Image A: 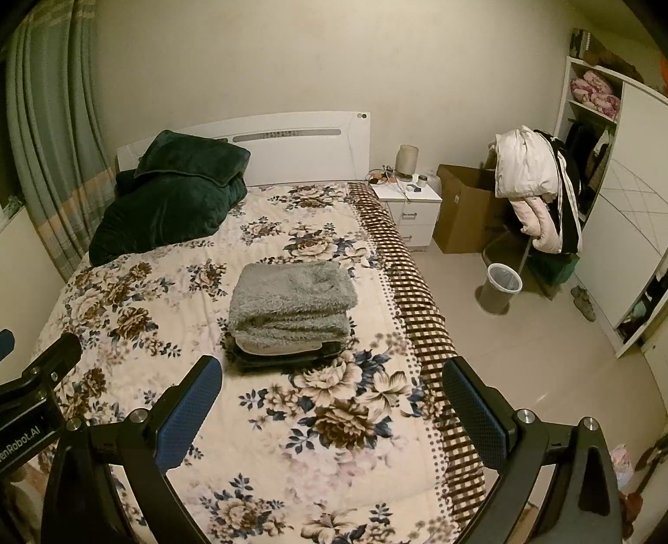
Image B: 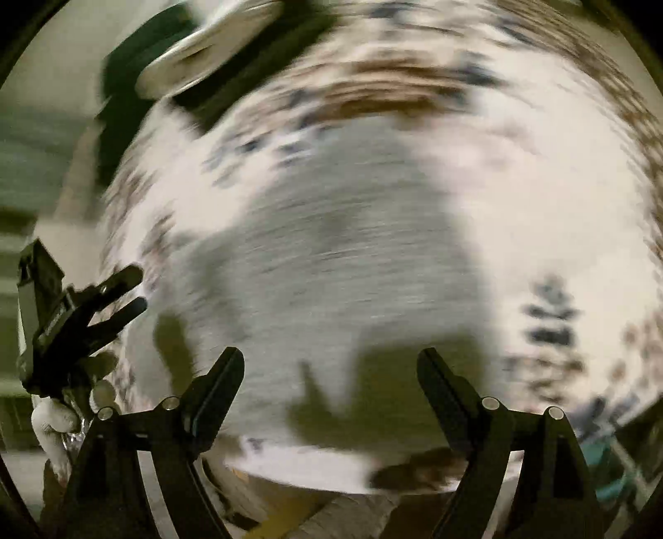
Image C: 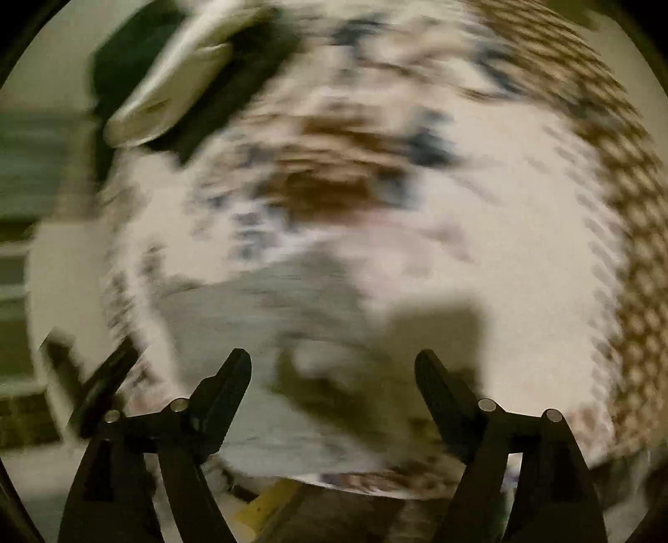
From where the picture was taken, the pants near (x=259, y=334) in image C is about 0.229 metres away.
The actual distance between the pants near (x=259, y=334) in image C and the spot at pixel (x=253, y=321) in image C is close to 0.014 metres.
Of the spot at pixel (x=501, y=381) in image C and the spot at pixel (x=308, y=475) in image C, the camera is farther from the spot at pixel (x=308, y=475) in image C.
